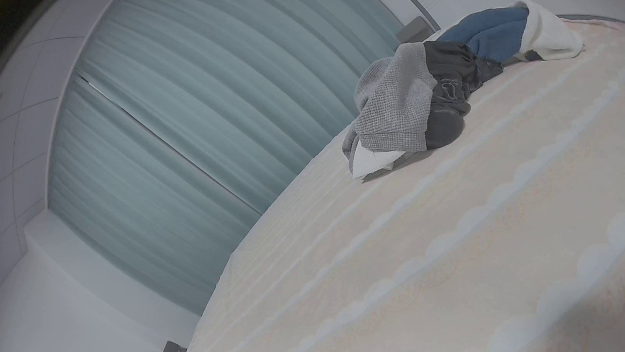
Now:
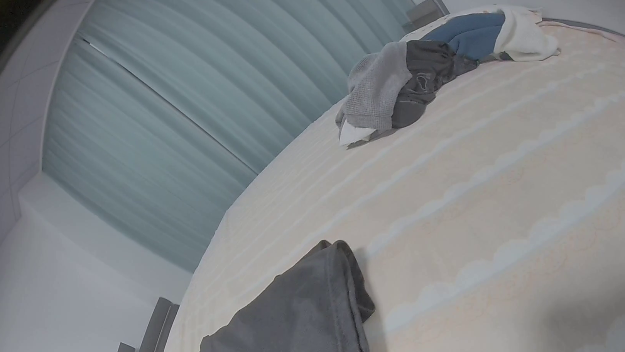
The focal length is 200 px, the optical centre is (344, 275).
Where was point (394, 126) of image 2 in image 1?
[429, 146]
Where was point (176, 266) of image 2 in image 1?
[184, 309]
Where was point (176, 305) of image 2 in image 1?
[183, 350]
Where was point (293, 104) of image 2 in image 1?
[293, 141]
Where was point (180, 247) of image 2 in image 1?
[187, 290]
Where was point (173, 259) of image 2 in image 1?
[181, 302]
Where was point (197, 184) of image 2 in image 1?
[201, 227]
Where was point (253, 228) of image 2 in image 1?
[253, 285]
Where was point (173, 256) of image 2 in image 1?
[181, 299]
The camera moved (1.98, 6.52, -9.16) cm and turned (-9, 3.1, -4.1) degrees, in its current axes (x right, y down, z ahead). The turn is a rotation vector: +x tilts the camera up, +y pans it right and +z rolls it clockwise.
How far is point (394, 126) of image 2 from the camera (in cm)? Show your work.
In image 1: (429, 146)
Lens distortion: too large to triangulate
Depth by eye ≈ 26.7 cm
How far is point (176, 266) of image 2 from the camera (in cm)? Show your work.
In image 1: (184, 309)
Lens distortion: too large to triangulate
Depth by eye ≈ 201.7 cm
